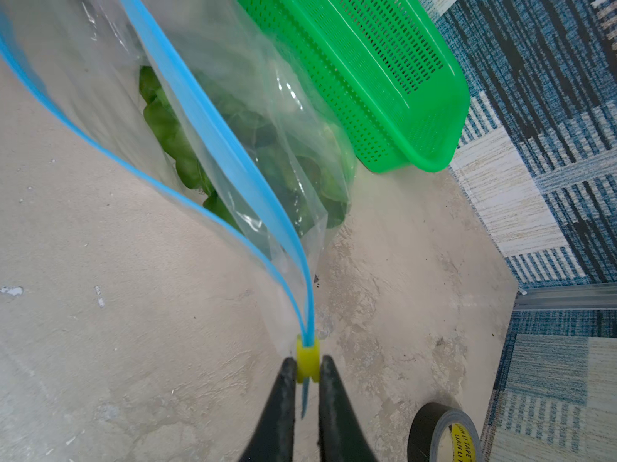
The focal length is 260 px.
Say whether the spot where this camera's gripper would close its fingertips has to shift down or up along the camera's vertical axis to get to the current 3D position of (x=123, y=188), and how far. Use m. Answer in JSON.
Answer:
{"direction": "up", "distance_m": 0.086}

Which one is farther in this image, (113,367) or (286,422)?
(113,367)

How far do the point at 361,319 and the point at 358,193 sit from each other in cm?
16.9

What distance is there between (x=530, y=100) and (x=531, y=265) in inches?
12.37

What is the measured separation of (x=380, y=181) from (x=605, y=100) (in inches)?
13.40

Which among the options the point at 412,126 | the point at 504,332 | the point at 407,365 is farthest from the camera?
the point at 504,332

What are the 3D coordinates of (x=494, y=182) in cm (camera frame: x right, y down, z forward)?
(37.9, -9.3, 52.7)

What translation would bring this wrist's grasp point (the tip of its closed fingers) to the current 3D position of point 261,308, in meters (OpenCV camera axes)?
(-0.050, 0.026, 0.179)

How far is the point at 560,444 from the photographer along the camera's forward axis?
0.360m

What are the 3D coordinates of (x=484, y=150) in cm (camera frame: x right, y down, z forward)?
(35.0, -14.9, 51.3)

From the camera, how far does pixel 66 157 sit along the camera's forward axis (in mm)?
220

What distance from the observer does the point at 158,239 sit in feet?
0.792

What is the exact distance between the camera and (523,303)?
1.879 ft

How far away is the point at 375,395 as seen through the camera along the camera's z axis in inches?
12.68

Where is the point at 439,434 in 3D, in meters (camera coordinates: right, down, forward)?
(0.160, 0.233, 0.320)

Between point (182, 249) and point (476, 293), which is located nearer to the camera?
point (182, 249)

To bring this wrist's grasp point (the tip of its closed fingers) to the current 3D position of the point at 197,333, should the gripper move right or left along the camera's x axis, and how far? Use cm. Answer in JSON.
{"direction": "left", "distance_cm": 10.3}

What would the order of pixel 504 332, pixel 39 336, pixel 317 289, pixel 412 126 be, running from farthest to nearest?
1. pixel 504 332
2. pixel 412 126
3. pixel 317 289
4. pixel 39 336

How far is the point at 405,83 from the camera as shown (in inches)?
19.14

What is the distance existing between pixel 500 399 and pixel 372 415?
0.306 m

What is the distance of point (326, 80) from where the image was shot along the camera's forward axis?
0.324m

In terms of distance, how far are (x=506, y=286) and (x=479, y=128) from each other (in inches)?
12.49

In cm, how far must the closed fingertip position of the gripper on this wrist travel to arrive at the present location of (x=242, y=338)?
18.2

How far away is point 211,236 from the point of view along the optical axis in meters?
0.267

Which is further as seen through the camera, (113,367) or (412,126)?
(412,126)

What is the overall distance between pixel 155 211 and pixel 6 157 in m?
0.107

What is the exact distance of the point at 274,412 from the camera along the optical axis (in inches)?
2.73
